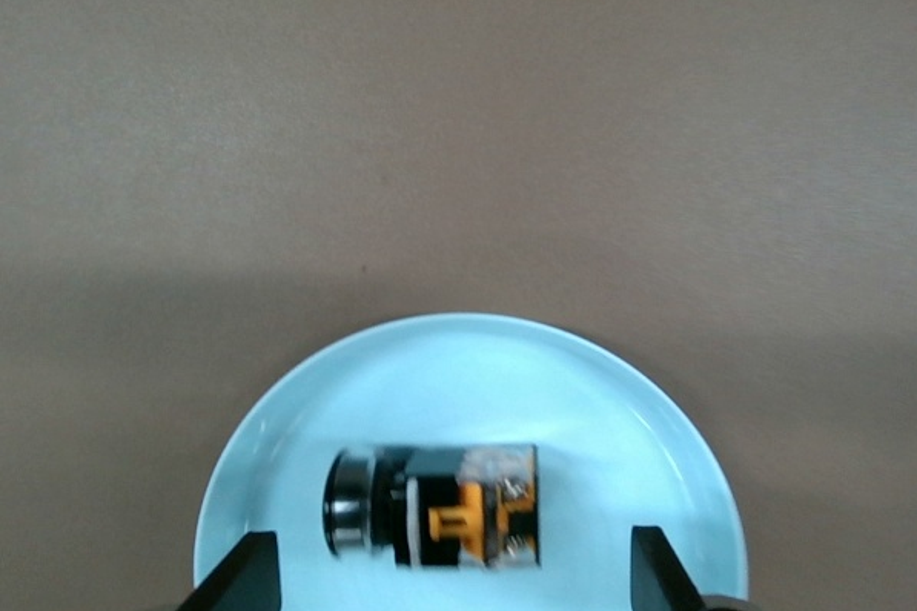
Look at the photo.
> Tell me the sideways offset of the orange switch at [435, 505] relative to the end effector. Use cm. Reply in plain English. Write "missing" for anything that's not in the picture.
The TCP must translate sideways to align with the orange switch at [435, 505], by 0.8 centimeters to the left.
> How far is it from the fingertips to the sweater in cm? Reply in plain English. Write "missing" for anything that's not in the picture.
missing
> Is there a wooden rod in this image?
no
